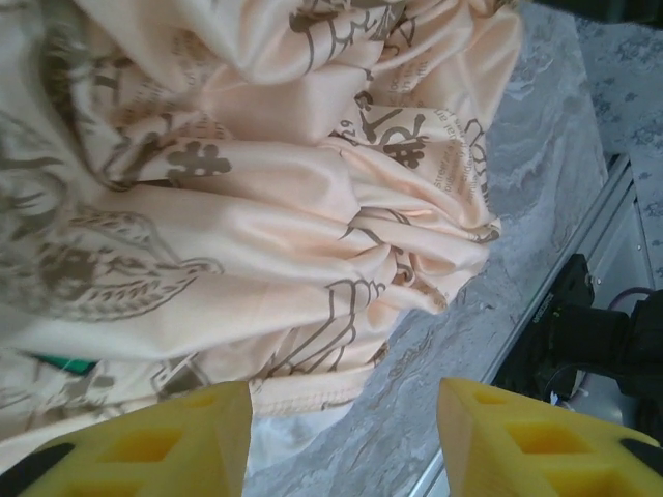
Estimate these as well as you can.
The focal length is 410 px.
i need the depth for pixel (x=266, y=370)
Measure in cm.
20.4 centimeters

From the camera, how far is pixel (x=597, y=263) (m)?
0.501 meters

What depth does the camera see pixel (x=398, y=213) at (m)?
0.199 meters

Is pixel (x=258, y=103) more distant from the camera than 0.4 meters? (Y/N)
N

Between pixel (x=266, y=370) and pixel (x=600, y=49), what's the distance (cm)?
57.4 centimeters

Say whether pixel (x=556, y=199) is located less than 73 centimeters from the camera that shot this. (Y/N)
Y

